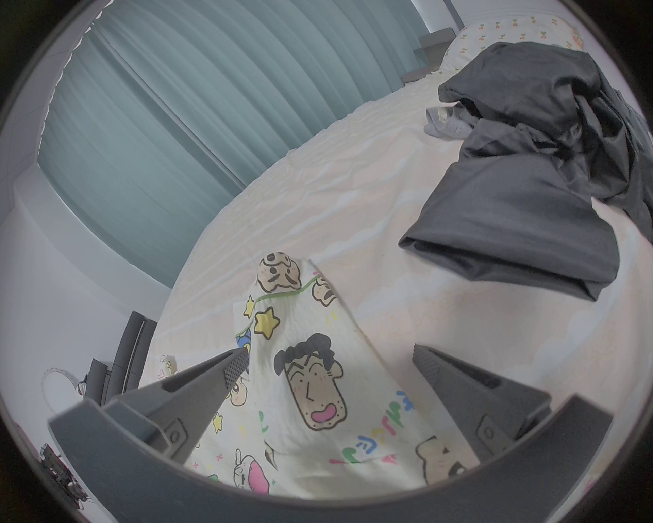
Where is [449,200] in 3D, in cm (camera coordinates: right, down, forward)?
(7.5, -3.8, 9.1)

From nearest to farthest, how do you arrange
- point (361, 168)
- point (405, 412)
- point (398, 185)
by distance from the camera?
point (405, 412) → point (398, 185) → point (361, 168)

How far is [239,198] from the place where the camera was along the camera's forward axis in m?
0.814

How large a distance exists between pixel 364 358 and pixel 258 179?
949 millimetres

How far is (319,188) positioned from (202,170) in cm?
121.1

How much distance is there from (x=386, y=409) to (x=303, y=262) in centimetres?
14.0

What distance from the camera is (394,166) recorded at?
19.6 cm

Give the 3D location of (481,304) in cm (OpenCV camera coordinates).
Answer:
(8.5, 2.3, 7.6)

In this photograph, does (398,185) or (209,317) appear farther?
(209,317)

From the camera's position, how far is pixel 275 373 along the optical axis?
0.102 meters

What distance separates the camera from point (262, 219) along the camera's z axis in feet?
1.210

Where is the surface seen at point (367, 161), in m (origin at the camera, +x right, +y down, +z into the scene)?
(0.064, -0.155, 0.246)

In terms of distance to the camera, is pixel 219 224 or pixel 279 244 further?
pixel 219 224

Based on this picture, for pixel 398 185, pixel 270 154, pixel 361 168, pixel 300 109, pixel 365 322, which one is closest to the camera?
pixel 365 322

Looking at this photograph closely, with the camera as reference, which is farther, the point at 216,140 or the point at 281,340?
the point at 216,140

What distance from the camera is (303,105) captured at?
83.0 centimetres

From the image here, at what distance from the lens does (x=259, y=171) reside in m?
1.073

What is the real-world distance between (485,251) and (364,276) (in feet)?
0.271

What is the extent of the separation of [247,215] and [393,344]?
49.7 cm

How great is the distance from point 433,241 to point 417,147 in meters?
0.178

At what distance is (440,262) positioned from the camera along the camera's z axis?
97 mm

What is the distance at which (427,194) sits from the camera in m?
0.141

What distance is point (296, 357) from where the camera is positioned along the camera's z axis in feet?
0.354
